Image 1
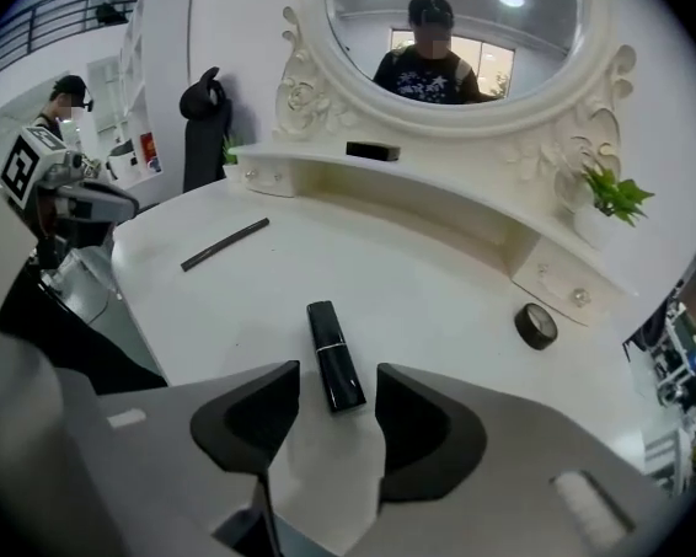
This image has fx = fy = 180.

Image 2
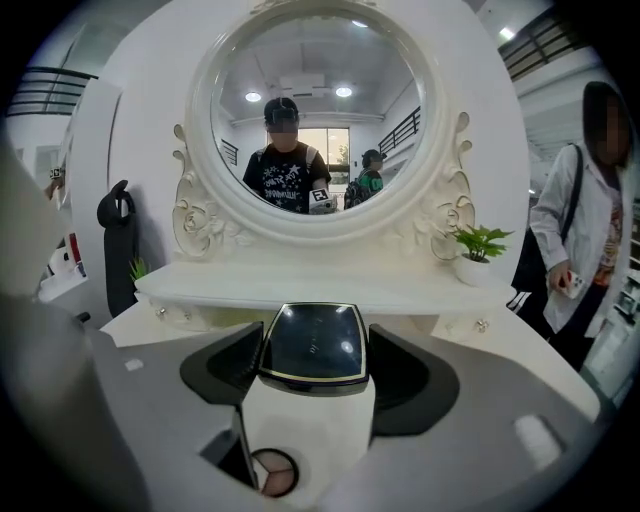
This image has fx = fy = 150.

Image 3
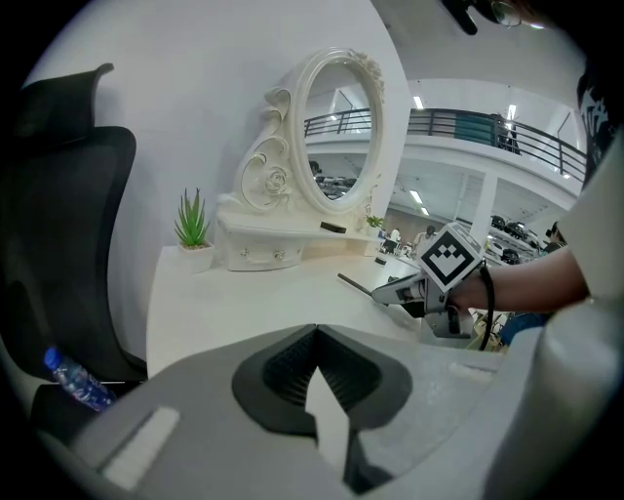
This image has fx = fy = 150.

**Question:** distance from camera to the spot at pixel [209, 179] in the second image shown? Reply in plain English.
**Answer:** That's 23.0 centimeters.

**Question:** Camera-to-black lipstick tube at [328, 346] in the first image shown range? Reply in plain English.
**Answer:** That's 11.3 centimeters.

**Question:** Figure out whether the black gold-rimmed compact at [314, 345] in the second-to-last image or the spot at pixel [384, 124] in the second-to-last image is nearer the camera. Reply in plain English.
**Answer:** The black gold-rimmed compact at [314, 345] in the second-to-last image, I think.

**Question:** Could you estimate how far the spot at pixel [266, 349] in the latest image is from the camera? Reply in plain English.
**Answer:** The depth is 6.9 centimeters.

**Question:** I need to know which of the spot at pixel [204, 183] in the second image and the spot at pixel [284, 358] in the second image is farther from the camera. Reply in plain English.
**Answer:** The spot at pixel [204, 183] in the second image lies farther out.

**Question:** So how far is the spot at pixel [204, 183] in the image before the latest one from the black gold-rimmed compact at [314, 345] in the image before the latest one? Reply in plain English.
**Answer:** The distance is about 32.3 centimeters.

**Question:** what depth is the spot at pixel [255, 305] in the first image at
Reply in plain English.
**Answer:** Looks like 15.0 centimeters.

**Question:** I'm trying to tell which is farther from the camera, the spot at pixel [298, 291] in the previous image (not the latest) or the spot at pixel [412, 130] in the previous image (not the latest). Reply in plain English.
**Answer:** The spot at pixel [412, 130] in the previous image (not the latest).

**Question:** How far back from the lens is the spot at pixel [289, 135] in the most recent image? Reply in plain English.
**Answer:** Estimated at 30.8 centimeters.

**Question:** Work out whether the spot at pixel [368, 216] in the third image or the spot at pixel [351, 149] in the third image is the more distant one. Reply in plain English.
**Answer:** The spot at pixel [351, 149] in the third image is further away.

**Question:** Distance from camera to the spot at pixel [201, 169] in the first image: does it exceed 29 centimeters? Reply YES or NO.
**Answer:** YES

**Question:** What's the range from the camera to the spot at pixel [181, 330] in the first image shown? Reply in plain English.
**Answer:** Estimated at 12.3 centimeters.

